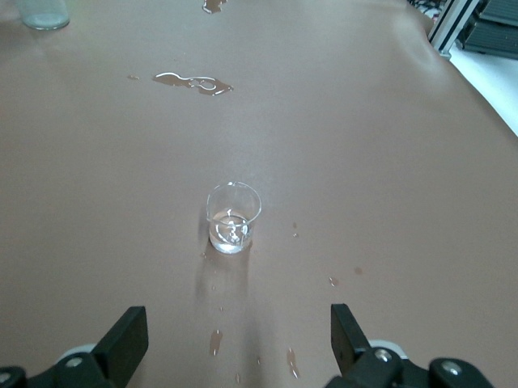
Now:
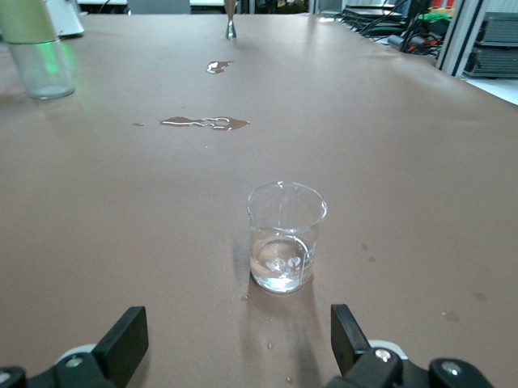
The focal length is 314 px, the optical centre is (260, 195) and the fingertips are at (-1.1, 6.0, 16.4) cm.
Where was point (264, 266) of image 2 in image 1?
[217, 236]
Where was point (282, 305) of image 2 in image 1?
[227, 262]
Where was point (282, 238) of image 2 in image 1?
[232, 218]
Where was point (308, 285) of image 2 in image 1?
[247, 250]
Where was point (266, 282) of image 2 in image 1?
[218, 246]
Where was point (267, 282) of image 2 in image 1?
[219, 246]
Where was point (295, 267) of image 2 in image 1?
[238, 239]
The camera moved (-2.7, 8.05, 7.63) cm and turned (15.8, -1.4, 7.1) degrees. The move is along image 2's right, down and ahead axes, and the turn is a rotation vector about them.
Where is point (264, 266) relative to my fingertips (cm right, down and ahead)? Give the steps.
Same point in image 1: (217, 236)
Lens distortion: small
Corrected for the turn = (217, 236) rotated by (-15.8, 1.4, -7.1) degrees = (233, 334)
Parallax in y = 334 - 266 = 68 px
Pixels from centre = 334 - 195 = 139 px
Depth = (focal length × move down - pixels from centre × move ahead) / parallax = (314 × 8.05 - 139 × 7.63) / 68 = (2527.7 - 1060.57) / 68 = 1467.13 / 68 = 21.6 cm
Right of the camera = (x - centre x) × depth / focal length = (264 - 260) × 21.6 / 314 = 0.3 cm
Down from the camera = (y - centre y) × depth / focal length = (266 - 195) × 21.6 / 314 = 4.9 cm
From the fingertips = (right, down, depth) - fingertips = (0.3, 4.9, 21.6) - (-1.1, 6.0, 16.4) = (1.4, -1.1, 5.2) cm
Between the fingers? no
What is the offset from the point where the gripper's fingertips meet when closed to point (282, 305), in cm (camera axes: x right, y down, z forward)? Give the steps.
Same point in image 1: (227, 262)
Lens distortion: small
Corrected for the turn = (227, 262) rotated by (-15.8, 1.4, -7.1) degrees = (247, 364)
Parallax in y = 364 - 305 = 59 px
Pixels from centre = 364 - 195 = 169 px
Depth = (focal length × move down - pixels from centre × move ahead) / parallax = (314 × 8.05 - 169 × 7.63) / 59 = (2527.7 - 1289.47) / 59 = 1238.23 / 59 = 21.0 cm
Right of the camera = (x - centre x) × depth / focal length = (282 - 260) × 21.0 / 314 = 1.5 cm
Down from the camera = (y - centre y) × depth / focal length = (305 - 195) × 21.0 / 314 = 7.4 cm
From the fingertips = (right, down, depth) - fingertips = (1.5, 7.4, 21.0) - (-1.1, 6.0, 16.4) = (2.6, 1.4, 4.6) cm
Between the fingers? no
